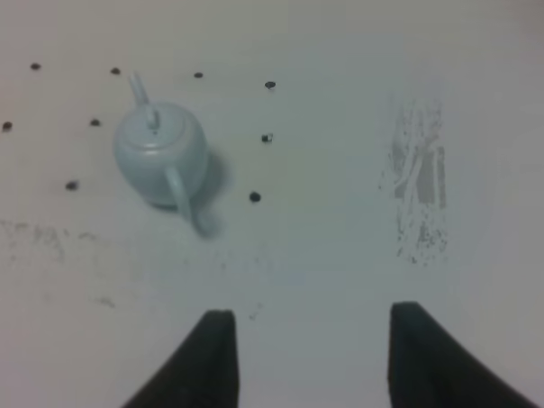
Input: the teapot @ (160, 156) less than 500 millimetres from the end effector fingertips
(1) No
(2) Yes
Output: (2)
